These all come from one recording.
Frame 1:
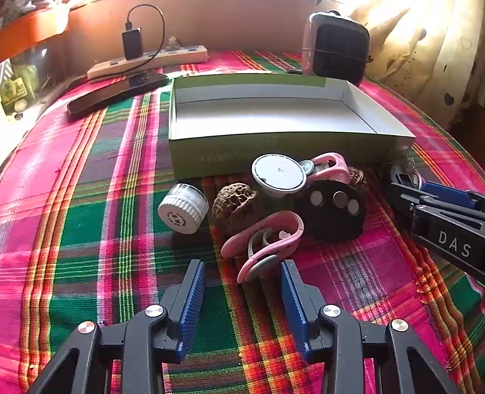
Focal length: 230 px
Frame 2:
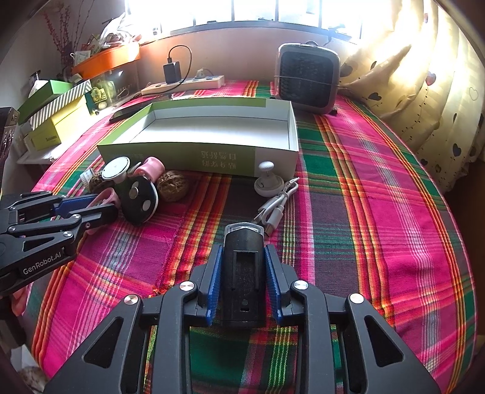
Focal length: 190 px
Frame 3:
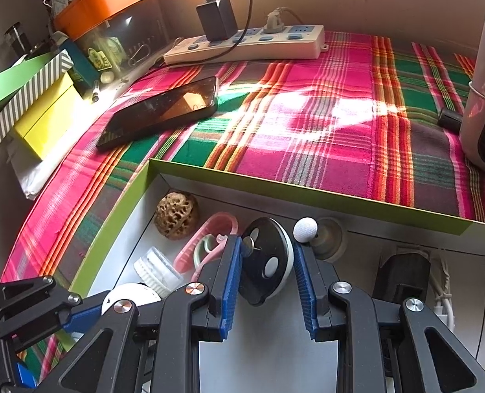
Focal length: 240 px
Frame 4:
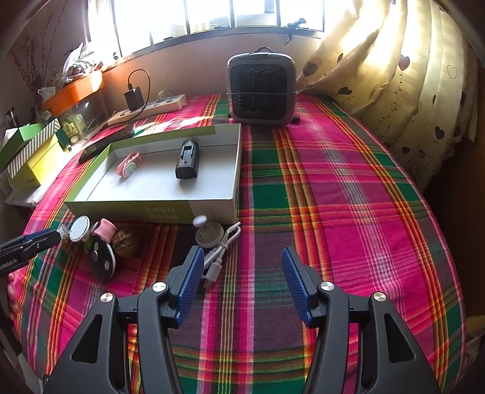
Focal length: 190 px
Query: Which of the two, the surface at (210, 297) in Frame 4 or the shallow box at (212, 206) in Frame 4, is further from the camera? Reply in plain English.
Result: Probably the shallow box at (212, 206) in Frame 4.
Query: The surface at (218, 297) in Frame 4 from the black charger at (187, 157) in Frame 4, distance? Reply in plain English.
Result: Somewhere around 16.6cm.
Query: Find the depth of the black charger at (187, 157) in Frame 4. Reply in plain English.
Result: 22.4cm or so.
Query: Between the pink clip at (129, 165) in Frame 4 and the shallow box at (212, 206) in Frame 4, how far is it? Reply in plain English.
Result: About 17.6cm apart.
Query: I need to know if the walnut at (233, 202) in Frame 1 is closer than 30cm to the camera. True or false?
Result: true
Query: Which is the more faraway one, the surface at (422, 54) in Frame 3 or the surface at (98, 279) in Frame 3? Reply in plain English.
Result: The surface at (422, 54) in Frame 3 is more distant.
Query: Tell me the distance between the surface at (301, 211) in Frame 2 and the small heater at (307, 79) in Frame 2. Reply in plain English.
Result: I get 25.2cm.
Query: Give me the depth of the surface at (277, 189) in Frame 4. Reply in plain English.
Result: 20.7cm from the camera.
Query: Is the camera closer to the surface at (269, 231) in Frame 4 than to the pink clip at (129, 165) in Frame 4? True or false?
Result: true
